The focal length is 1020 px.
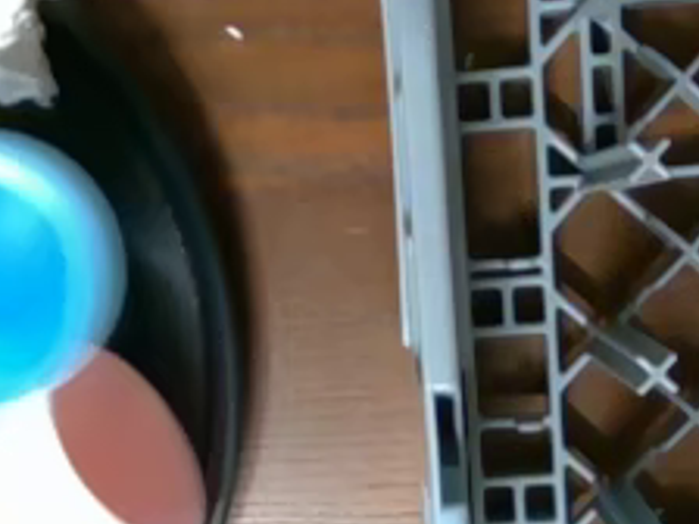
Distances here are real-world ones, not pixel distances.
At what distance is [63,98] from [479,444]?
0.19m

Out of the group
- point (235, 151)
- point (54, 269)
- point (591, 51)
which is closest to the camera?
point (54, 269)

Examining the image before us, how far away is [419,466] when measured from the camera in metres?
0.36

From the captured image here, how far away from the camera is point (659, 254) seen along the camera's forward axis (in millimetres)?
340

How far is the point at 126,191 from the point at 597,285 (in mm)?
166

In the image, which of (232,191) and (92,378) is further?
(232,191)

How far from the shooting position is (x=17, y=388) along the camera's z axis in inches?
11.51

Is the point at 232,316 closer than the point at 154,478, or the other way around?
the point at 154,478

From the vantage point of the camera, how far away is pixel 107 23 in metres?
0.36

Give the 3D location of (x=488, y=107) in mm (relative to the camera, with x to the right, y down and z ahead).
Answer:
(45, -49, 336)

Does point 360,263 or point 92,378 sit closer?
point 92,378

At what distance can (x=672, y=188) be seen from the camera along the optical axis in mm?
336

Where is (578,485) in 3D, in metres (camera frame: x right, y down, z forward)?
(0.079, 0.077, 0.347)

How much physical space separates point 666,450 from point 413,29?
0.17 metres

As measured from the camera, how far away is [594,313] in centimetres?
33.9

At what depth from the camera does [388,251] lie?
1.171ft

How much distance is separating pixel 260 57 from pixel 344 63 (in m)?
0.03

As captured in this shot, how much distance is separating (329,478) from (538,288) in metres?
0.10

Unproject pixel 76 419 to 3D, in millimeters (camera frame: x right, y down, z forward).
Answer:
(-83, 48, 301)

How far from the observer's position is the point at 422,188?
254 mm

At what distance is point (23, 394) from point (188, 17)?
145 millimetres

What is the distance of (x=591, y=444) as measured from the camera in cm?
34.7

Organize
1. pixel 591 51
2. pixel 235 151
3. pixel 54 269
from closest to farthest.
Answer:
pixel 54 269 → pixel 591 51 → pixel 235 151
